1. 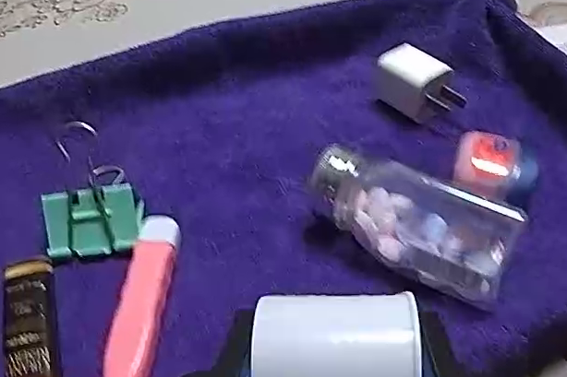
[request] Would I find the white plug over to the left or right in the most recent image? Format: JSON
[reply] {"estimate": "right"}
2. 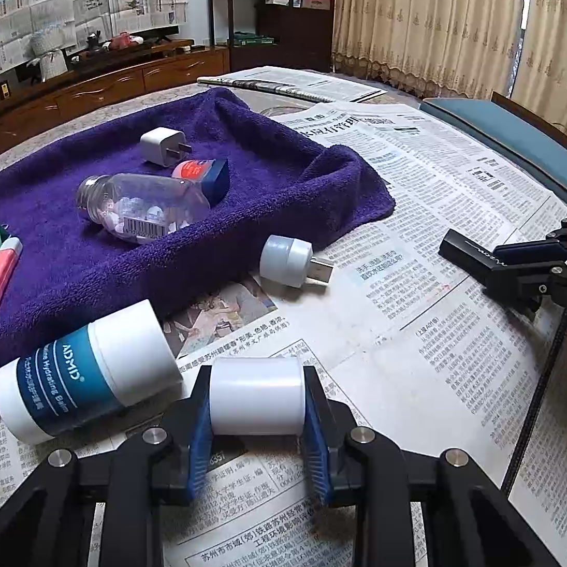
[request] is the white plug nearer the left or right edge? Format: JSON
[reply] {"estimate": "left"}
